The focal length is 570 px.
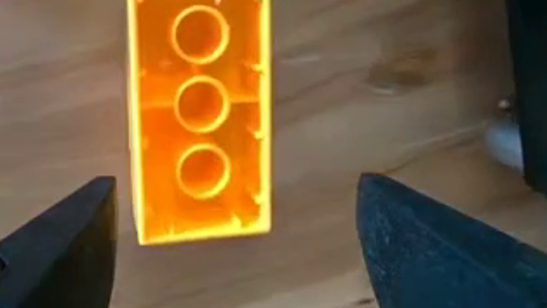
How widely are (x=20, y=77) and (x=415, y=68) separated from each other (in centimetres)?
11.2

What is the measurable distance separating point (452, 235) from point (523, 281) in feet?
0.043

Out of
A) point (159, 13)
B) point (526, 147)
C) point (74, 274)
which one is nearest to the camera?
point (74, 274)

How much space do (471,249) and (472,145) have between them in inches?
4.52

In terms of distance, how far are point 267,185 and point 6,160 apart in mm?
67

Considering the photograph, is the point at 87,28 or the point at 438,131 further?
the point at 438,131

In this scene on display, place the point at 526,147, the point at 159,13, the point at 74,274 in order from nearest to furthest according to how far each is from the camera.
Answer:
the point at 74,274 < the point at 159,13 < the point at 526,147

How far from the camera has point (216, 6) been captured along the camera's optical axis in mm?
125

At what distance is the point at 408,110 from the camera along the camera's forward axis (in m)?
0.176

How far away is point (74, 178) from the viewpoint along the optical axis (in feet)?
0.477

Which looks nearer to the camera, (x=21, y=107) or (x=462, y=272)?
(x=462, y=272)

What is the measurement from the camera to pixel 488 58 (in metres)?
0.181

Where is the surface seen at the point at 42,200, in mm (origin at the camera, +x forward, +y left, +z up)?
(144, 61, -13)

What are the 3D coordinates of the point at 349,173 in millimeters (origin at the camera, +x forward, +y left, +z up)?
(174, -21, -5)

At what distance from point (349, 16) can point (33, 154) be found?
0.094 m

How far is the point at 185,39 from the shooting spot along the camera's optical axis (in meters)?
0.125

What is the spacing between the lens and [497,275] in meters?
0.072

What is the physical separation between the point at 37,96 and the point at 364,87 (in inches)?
3.62

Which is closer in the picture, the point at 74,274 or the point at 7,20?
the point at 74,274

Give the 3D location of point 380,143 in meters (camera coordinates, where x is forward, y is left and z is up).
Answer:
(0.175, -0.031, 0.004)

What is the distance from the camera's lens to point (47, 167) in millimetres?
142

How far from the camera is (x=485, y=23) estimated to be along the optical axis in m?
0.177

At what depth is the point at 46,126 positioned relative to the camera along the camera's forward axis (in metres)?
0.140
